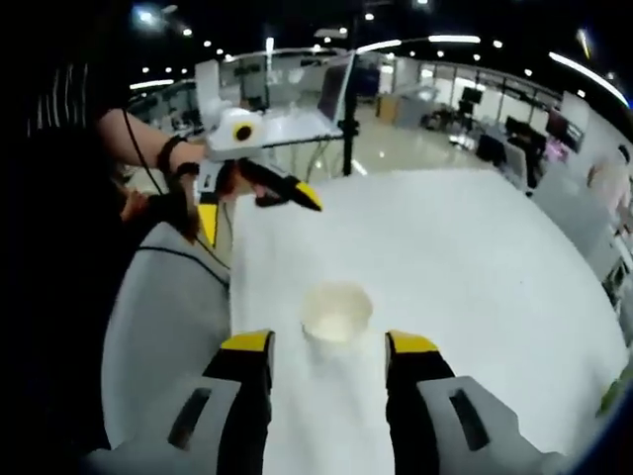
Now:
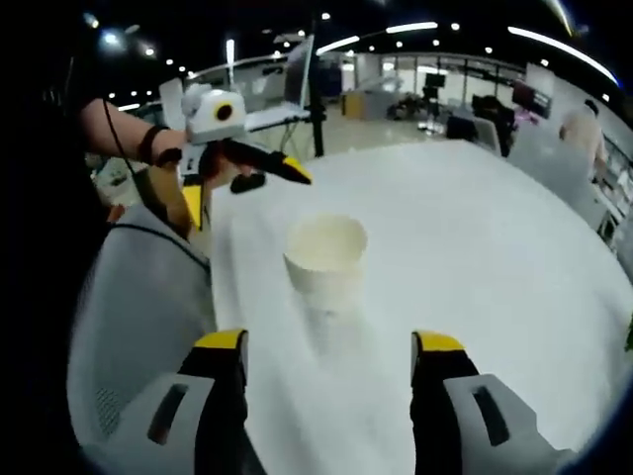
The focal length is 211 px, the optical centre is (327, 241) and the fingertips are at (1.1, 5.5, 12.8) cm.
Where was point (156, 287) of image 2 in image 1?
[178, 303]
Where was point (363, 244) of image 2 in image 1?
[370, 311]
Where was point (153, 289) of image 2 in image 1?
[177, 306]
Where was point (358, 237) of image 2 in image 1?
[365, 304]
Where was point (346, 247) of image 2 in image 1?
[354, 312]
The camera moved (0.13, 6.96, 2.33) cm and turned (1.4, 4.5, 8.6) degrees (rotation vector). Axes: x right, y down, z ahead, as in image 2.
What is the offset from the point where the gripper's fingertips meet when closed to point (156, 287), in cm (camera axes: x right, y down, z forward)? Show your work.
In image 1: (178, 303)
Lens distortion: too large to triangulate
Depth by eye ≈ 19.6 cm
Right of the camera ≈ -21.5 cm
Down from the camera ≈ 5.8 cm
From the fingertips = (right, down, depth) − fingertips = (-21.5, 5.8, 19.6) − (1.1, 5.5, 12.8) = (-22.6, 0.3, 6.8) cm
If I closed now, would that point be between the fingertips? no
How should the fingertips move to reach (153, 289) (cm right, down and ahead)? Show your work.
In image 1: (177, 306)
Lens distortion: too large to triangulate
Depth by eye ≈ 18.9 cm
Right of the camera ≈ -21.4 cm
Down from the camera ≈ 5.9 cm
From the fingertips = (right, down, depth) − fingertips = (-21.4, 5.9, 18.9) − (1.1, 5.5, 12.8) = (-22.5, 0.4, 6.1) cm
If I closed now, would that point be between the fingertips? no
